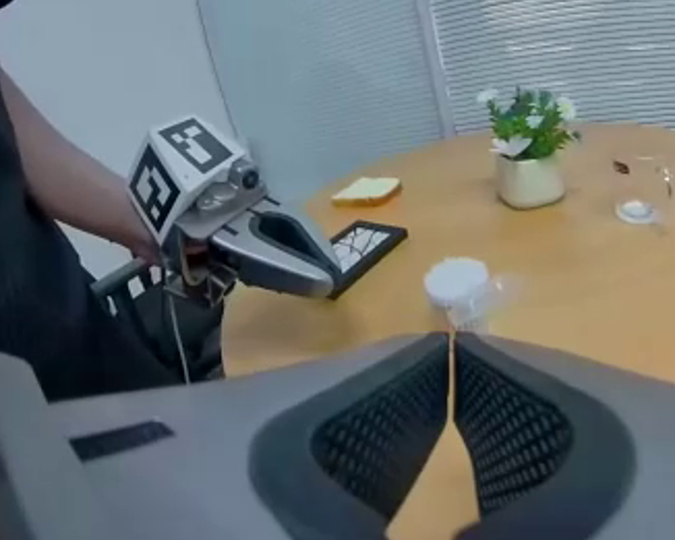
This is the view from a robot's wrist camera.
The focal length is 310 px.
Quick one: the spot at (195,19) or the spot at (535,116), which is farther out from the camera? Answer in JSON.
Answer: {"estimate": "spot at (195,19)"}
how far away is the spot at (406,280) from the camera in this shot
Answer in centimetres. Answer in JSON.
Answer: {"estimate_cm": 39.2}
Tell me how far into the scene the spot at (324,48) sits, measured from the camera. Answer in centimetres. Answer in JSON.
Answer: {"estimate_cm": 105.0}
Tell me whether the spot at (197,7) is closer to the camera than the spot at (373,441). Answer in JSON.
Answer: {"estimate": false}
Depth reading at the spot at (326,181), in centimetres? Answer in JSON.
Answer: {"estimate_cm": 142.7}
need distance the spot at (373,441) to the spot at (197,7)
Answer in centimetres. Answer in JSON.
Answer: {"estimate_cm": 186.4}
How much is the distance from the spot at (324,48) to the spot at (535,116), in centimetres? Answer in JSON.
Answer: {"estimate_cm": 100.8}
